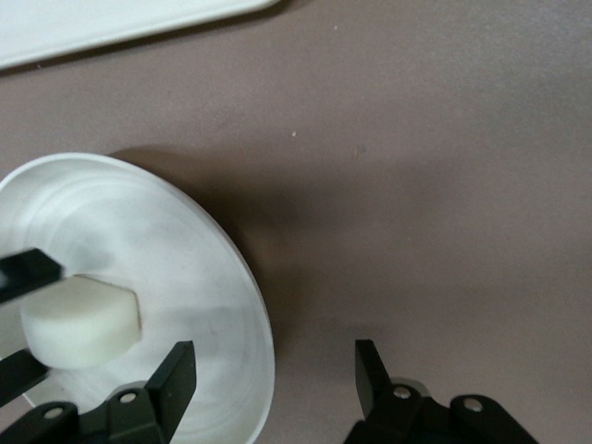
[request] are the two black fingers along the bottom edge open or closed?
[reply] They're open, with a clear gap between them.
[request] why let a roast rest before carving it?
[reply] Resting helps the meat hold on to its juices when it's cut.
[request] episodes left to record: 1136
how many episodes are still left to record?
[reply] There are 1136 episodes left to record.
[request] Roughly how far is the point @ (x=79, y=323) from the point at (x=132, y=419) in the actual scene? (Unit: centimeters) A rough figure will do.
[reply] ~11 centimeters
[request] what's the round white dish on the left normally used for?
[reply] It's normally used for holding or serving food.
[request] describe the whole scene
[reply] A round white dish sits at the left on a plain brownish surface, with a chunky off-white piece over it between two black fingers that reach in from the left edge. Part of another white item with a rounded corner shows at the top left. More black gripper parts with screws are visible along the bottom edge, and the right side of the surface is mostly empty.
